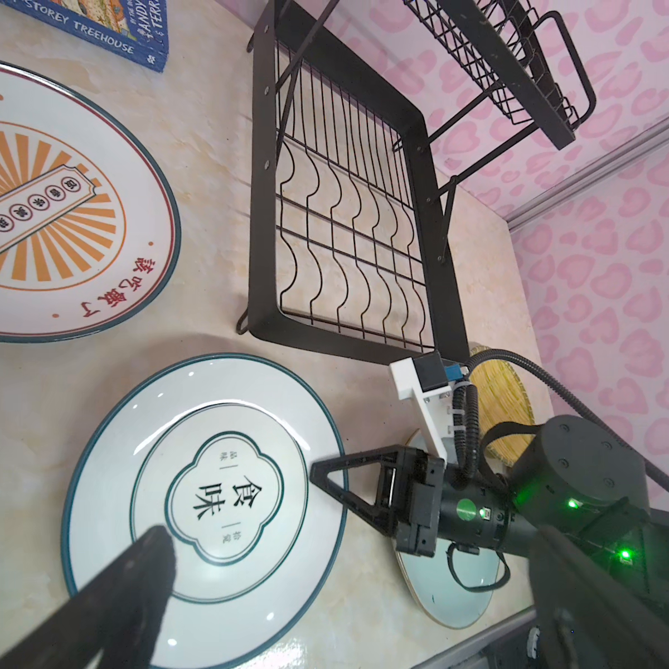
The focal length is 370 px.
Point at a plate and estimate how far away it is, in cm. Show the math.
Pixel: (203, 449)
Opposite edges: (107, 417), (314, 598)
Size in the image = √((314 - 107)² + (598 - 417)²) = 275 px
Actual size ≈ 20.4 cm
Distance from the camera = focal length × actual size / size in the image = 370 × 20.4 / 275 = 27.4 cm
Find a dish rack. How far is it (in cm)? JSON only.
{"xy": [352, 266], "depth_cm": 48.5}
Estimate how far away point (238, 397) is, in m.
0.312
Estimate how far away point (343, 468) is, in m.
0.318
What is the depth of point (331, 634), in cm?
32.2
